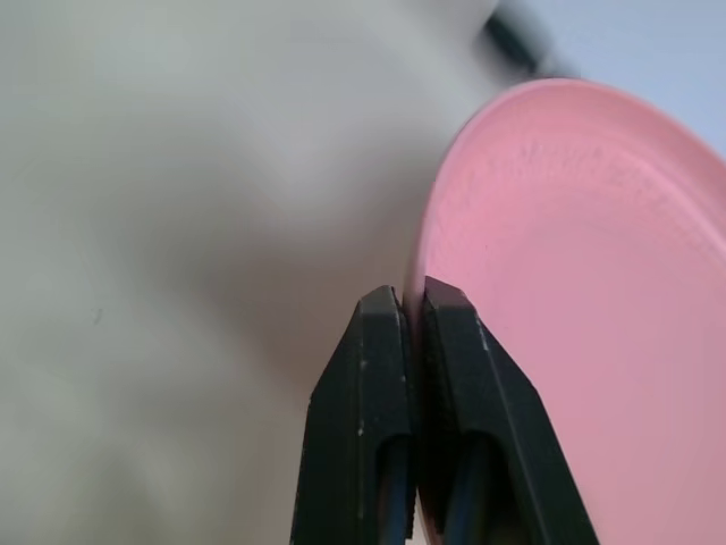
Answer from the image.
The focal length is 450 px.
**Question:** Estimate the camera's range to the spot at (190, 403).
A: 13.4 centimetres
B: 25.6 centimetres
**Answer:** A

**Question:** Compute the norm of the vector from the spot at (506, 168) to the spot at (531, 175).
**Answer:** 1.4 centimetres

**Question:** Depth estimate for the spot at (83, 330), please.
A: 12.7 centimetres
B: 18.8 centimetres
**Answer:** A

